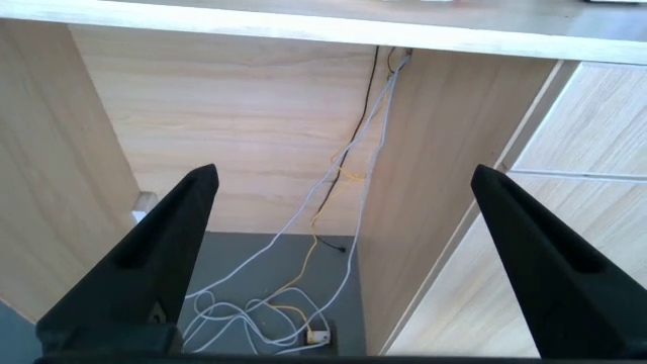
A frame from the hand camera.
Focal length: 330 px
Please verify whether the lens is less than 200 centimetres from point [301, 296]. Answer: Yep
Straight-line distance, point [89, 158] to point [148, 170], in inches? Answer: 8.5 inches
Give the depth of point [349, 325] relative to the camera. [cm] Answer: 106.6 centimetres
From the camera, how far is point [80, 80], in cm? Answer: 75.8 centimetres
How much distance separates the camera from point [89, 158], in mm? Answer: 808 millimetres
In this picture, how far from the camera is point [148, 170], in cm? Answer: 102.0 centimetres
